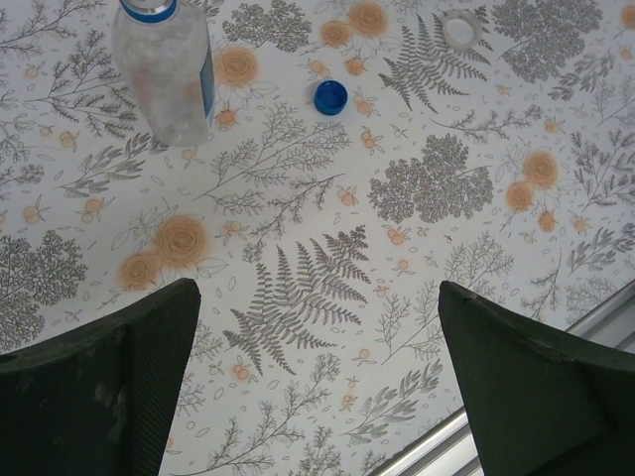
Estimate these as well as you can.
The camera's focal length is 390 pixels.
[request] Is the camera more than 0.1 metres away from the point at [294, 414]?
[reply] yes
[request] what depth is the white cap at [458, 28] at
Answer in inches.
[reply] Estimated at 16.2 inches.
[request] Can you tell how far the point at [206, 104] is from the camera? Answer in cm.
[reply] It's about 28.7 centimetres away.
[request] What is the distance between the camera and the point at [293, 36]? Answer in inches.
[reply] Roughly 14.9 inches.
